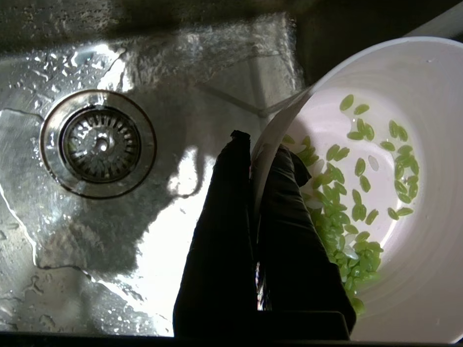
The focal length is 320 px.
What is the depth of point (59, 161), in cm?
34.3
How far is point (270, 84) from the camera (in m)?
0.379
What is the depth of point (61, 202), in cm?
35.0
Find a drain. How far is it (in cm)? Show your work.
Pixel: (98, 147)
Opposite edges: (40, 144), (155, 144)
Apparent span = 155 - 40 = 115 px
Physical span ≈ 11.9 cm
Depth = focal length · physical span / apparent span = 320 · 11.9 / 115 = 33.1 cm
